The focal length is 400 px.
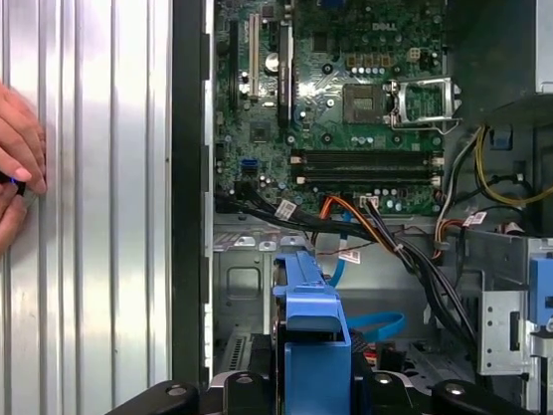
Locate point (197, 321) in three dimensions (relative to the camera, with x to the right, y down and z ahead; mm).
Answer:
(-53, 77, 267)

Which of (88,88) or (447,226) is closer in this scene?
(447,226)

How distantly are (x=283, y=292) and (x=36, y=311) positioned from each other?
409 millimetres

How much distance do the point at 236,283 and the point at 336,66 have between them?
0.854ft

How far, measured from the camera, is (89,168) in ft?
1.446

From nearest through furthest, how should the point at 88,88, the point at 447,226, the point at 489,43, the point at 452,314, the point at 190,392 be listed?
the point at 190,392 → the point at 452,314 → the point at 489,43 → the point at 447,226 → the point at 88,88

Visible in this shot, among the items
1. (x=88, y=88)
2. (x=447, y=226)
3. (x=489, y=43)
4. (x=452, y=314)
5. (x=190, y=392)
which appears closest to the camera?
(x=190, y=392)

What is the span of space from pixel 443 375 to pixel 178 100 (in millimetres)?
333

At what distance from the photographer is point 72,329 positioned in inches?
17.45

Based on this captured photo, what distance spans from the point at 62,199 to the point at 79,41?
0.178 metres

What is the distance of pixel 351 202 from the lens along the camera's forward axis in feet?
1.343

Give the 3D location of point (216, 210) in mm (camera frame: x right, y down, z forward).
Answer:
(-64, 3, 422)

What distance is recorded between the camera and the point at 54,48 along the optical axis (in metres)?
0.438

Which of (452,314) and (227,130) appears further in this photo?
(227,130)

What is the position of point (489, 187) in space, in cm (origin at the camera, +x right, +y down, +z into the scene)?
(23.7, -2.2, 43.3)

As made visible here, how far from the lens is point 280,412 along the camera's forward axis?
128 millimetres

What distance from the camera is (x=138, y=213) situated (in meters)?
0.442

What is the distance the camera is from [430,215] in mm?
431

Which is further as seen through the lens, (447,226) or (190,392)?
(447,226)

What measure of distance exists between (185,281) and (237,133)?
0.663 feet

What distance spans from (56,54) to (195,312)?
354 mm

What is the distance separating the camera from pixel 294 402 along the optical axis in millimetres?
124

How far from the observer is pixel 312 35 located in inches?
16.57
